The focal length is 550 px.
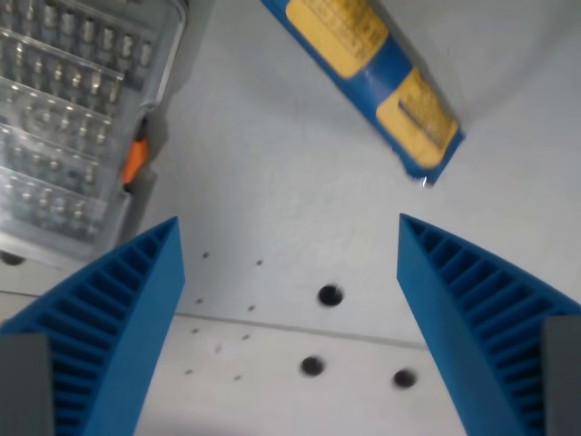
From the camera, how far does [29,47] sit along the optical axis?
0.290 metres

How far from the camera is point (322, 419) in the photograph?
0.422 metres

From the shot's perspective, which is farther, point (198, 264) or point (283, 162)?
point (198, 264)

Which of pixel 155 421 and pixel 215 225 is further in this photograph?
pixel 155 421

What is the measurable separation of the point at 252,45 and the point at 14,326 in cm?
24.1

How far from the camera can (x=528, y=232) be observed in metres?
0.361

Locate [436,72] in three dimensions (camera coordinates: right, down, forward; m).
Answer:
(0.082, -0.087, 0.318)

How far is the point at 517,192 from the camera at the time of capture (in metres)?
0.349

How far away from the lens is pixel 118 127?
0.307 m

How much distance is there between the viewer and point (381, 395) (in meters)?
0.414

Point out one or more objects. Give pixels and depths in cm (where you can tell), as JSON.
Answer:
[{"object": "clear plastic case", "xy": [68, 118]}, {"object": "white table", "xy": [272, 182], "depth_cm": 34.3}, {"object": "orange latch", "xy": [133, 163], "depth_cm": 31.7}, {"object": "blue bag", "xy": [377, 77], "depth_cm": 29.1}]

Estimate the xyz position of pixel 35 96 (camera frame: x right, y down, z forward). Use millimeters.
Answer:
(-139, -69, 299)

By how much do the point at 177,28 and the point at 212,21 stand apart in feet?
0.078

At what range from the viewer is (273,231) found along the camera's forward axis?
357mm

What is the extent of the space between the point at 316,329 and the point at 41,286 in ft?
0.619

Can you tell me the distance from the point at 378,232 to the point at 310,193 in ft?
0.173

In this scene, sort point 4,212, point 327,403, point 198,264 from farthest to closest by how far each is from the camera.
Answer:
1. point 327,403
2. point 198,264
3. point 4,212

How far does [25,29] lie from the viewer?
0.286 meters
